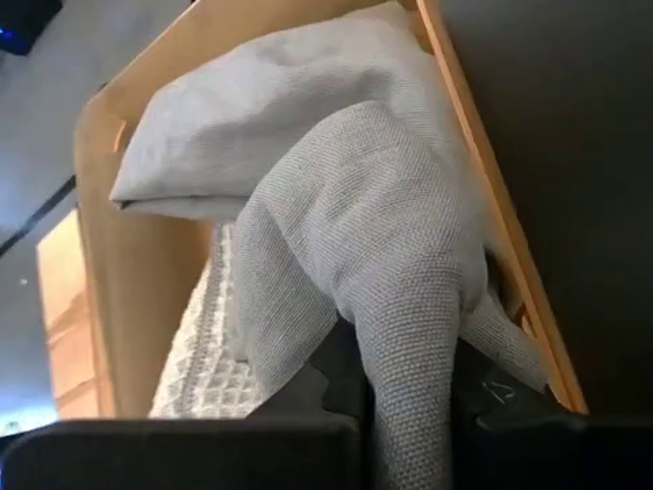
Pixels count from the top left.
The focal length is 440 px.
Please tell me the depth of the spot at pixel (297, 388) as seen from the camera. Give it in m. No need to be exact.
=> 0.07
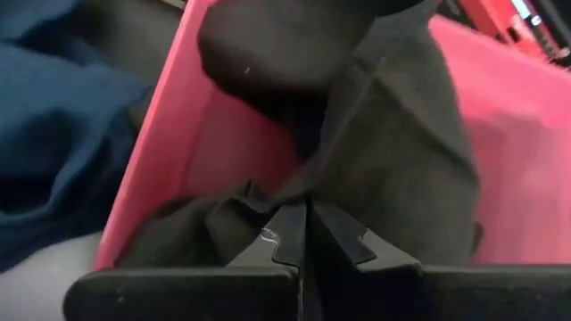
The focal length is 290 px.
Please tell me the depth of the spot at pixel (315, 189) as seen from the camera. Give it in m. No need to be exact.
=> 0.10
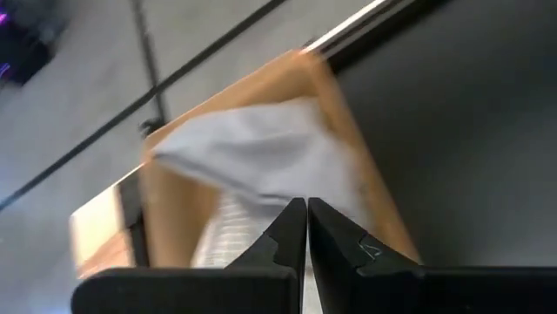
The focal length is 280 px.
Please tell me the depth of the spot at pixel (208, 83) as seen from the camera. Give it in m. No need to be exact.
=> 1.52
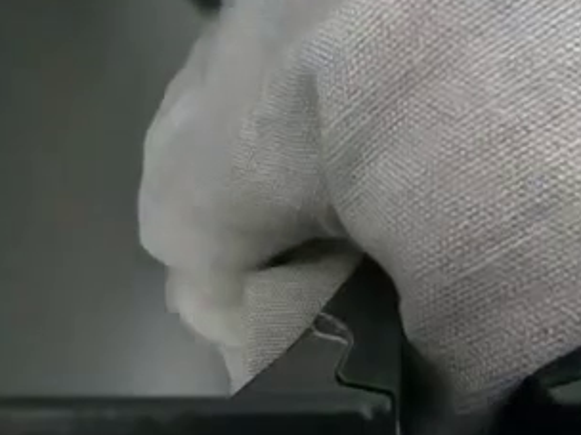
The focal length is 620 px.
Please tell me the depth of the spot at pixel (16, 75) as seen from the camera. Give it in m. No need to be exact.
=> 0.32
